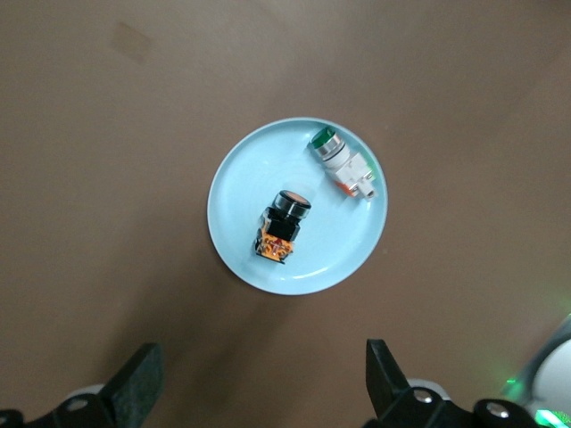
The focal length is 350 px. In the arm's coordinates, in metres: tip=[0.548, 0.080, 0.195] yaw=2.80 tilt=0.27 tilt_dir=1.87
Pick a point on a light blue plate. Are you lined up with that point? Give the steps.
Light blue plate: pixel (272, 160)
Where the gripper would land: (245, 220)
Gap right in the picture: about 0.029 m
Gap up in the picture: about 0.059 m
Picture right, in the arm's axes = (cos(yaw), sin(yaw)) = (cos(2.80), sin(2.80)) = (-0.942, 0.335)
Picture up, in the arm's axes = (-sin(yaw), cos(yaw)) = (-0.335, -0.942)
Move = gap right * picture right + gap up * picture up = 0.029 * (-0.942, 0.335) + 0.059 * (-0.335, -0.942) = (-0.047, -0.046) m
Goal = tip + move = (0.548, 0.080) + (-0.047, -0.046) = (0.501, 0.034) m
Distance to move = sqrt((-0.047)^2 + (-0.046)^2) = 0.066 m
Lined up (within 0.02 m)? 0.066 >= 0.02, so no
